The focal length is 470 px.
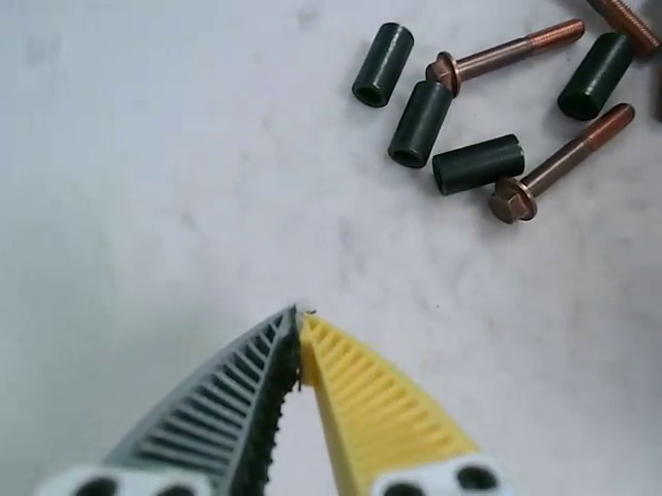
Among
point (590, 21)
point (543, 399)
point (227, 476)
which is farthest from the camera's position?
point (590, 21)

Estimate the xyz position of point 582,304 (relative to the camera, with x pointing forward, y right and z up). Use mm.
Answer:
(175, 97, -23)

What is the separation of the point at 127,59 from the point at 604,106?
0.688ft

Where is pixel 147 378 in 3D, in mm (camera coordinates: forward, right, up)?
(185, -69, -54)

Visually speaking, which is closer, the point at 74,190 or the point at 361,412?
the point at 361,412

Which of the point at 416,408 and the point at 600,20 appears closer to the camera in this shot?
the point at 416,408

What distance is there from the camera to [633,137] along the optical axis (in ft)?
0.616

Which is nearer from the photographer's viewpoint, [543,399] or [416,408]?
[416,408]

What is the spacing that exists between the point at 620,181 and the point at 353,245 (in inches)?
4.22

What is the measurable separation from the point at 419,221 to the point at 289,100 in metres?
0.078

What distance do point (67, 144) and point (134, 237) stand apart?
5.7 centimetres

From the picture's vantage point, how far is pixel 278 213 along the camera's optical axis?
196mm

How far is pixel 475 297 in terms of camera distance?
180 millimetres

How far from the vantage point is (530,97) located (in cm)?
19.5

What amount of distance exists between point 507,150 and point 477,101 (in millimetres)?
32

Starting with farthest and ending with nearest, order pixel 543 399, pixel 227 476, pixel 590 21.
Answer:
pixel 590 21, pixel 543 399, pixel 227 476

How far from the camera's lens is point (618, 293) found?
175mm

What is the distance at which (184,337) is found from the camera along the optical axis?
7.38 inches

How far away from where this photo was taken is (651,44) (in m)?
0.193

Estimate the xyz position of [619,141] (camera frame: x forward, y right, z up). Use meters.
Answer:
(0.188, 0.118, 0.040)

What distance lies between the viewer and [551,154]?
0.621 feet

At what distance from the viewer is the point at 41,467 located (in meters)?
0.182

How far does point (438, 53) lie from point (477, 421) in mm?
151
